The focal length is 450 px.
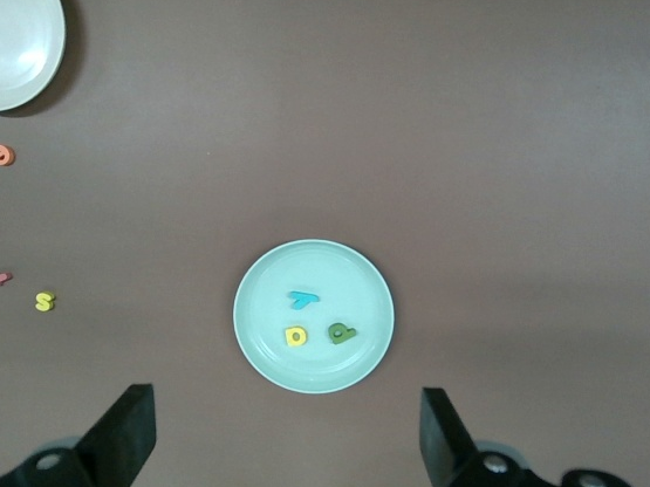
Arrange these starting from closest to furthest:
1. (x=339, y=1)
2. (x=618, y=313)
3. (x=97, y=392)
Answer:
1. (x=339, y=1)
2. (x=618, y=313)
3. (x=97, y=392)

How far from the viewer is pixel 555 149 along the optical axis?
21.24 inches

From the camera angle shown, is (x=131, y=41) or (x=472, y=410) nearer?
(x=131, y=41)

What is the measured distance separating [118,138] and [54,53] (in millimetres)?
123

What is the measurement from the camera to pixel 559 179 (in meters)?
0.545

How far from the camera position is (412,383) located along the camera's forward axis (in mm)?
596

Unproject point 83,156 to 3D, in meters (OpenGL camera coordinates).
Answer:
(-0.307, 0.111, -0.567)

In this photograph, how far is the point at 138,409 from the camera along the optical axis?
137 mm

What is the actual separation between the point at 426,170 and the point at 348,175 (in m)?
0.095

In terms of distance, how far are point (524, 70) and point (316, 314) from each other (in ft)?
1.267

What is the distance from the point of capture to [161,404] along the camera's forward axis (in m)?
0.619

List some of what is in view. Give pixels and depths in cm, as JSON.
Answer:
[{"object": "green plate", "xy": [315, 315], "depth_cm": 58.3}]

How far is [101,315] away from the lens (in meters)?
0.601

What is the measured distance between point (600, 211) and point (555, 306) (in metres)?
0.128

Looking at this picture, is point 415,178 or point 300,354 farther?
point 300,354

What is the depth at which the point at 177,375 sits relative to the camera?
0.610 meters

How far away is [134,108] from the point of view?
554 mm

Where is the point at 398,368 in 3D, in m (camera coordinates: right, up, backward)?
(0.096, -0.162, -0.593)
